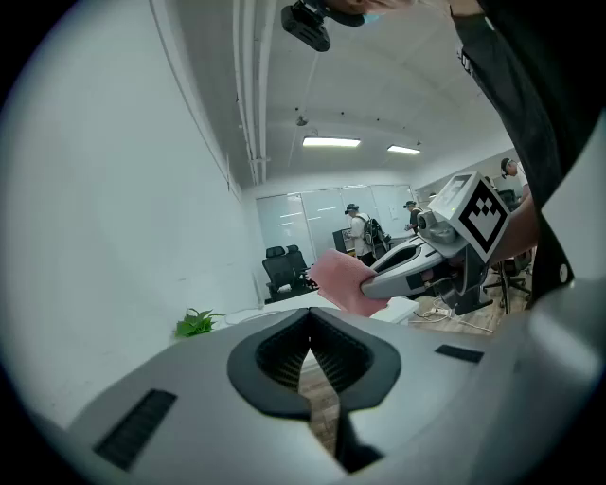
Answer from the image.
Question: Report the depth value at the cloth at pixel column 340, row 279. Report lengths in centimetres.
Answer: 19.6 centimetres

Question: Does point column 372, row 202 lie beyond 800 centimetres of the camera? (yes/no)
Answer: no

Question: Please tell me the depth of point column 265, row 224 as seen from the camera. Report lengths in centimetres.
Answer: 310.6 centimetres

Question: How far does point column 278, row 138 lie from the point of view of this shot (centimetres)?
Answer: 264.4 centimetres

